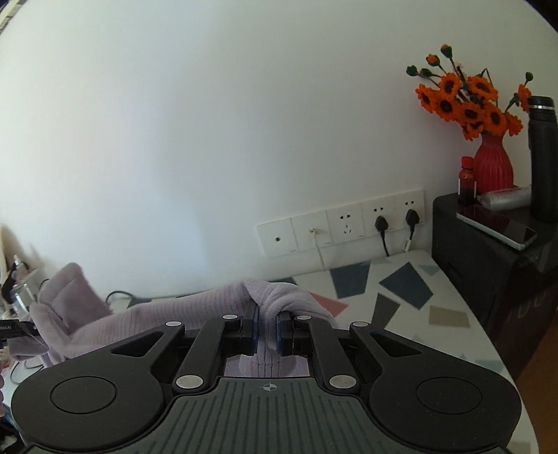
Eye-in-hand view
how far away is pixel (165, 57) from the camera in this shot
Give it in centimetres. 46.1
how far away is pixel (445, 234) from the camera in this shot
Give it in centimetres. 48.7
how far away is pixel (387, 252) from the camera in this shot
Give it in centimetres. 62.2
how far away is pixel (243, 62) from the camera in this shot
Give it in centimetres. 46.3
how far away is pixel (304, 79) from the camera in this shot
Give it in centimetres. 46.9
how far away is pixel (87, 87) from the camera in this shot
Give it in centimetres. 49.2
